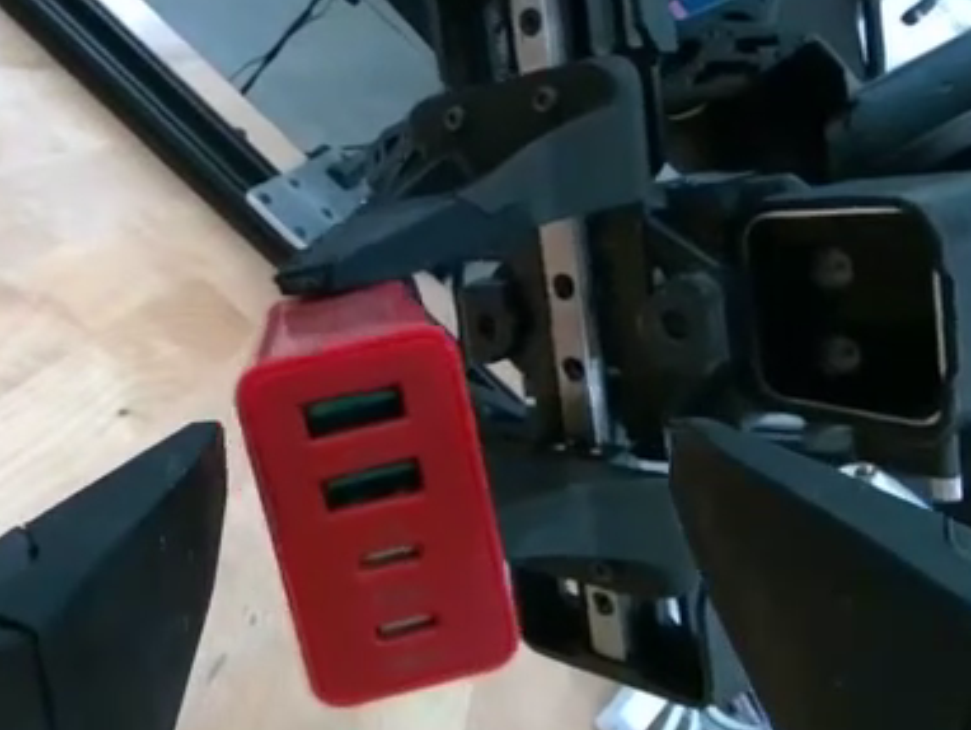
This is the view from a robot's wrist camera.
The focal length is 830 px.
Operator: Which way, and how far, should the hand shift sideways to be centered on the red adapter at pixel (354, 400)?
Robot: About 12 mm to the left, I think.
